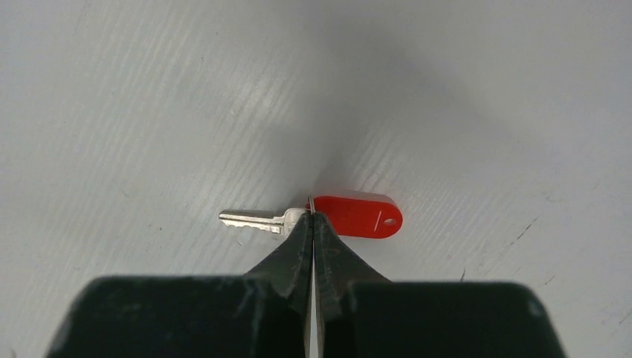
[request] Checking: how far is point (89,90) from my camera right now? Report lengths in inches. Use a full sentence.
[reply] Looking through the camera, point (89,90) is about 5.7 inches away.
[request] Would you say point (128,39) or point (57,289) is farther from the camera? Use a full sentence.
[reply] From the camera's viewpoint, the farther of point (128,39) and point (57,289) is point (57,289).
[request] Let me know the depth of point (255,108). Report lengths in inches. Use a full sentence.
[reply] The z-distance from the camera to point (255,108) is 5.8 inches.
